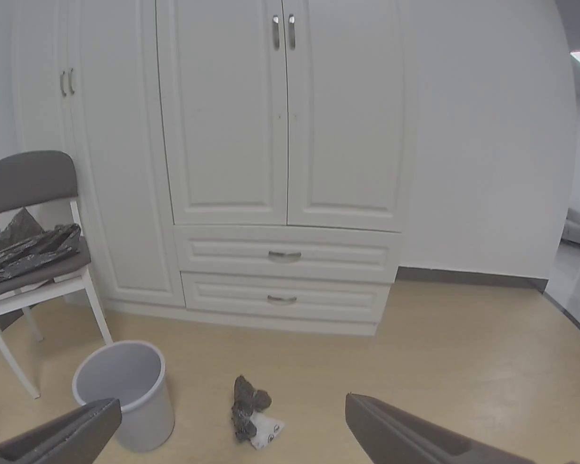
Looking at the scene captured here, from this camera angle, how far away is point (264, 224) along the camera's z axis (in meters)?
0.820

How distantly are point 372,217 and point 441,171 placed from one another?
84.0 centimetres

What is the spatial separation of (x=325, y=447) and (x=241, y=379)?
11.69 inches

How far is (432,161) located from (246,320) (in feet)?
4.198

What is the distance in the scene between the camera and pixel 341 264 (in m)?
0.846

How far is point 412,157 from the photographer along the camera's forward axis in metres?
0.759

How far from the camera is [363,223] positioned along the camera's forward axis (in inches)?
32.17

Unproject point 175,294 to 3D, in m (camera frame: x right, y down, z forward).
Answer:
(-0.465, 0.249, 0.904)

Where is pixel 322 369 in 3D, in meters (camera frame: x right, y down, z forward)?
(0.132, 0.464, 0.772)

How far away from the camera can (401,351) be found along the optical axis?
2.910ft

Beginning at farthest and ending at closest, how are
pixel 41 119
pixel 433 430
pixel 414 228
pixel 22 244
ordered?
pixel 414 228, pixel 41 119, pixel 22 244, pixel 433 430

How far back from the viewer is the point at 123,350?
484 millimetres

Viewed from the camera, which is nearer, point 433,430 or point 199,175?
point 433,430

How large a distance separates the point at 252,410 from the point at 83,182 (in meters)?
1.014

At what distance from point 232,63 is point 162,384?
0.886 meters

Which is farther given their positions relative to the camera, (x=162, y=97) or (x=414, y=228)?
(x=414, y=228)

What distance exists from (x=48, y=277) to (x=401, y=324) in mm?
1348

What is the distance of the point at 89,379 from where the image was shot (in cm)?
38.8

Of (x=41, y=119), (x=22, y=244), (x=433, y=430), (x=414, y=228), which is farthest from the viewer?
(x=414, y=228)

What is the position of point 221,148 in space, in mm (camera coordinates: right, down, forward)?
(-205, -269, 748)

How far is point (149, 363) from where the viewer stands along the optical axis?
501mm

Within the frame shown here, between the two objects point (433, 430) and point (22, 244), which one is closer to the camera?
point (433, 430)

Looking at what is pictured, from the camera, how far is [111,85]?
0.658m
